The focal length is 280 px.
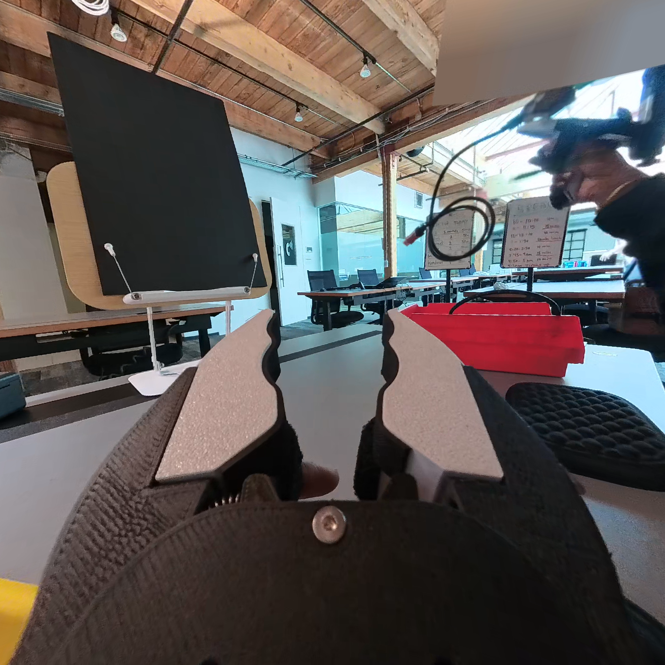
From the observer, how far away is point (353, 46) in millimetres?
3159

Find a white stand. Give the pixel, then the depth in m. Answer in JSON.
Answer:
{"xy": [187, 296], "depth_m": 0.502}

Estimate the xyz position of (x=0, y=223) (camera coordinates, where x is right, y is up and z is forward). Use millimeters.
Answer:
(-5246, 1716, 4409)

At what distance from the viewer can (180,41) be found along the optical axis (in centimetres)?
299.4

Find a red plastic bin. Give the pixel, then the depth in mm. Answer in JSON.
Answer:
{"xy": [496, 338], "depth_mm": 463}

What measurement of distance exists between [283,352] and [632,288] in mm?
2049

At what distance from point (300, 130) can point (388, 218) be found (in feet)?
7.140

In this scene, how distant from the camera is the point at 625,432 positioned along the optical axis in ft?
0.855

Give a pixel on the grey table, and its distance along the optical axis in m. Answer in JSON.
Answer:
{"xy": [72, 468], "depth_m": 0.279}

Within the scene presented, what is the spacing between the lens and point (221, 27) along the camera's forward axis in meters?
2.642

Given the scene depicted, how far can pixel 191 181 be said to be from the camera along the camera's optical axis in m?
0.549

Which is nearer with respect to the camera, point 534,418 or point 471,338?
point 534,418

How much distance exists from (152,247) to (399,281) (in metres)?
3.008

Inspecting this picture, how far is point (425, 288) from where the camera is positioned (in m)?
3.996

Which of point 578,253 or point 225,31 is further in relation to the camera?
point 578,253

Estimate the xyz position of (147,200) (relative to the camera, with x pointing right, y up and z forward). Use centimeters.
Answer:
(-32.7, 23.3, 49.2)

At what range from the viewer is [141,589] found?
0.138 ft

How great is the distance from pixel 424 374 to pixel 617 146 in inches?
21.76

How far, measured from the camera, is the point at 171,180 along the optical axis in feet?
1.723

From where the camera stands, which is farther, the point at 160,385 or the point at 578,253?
the point at 578,253
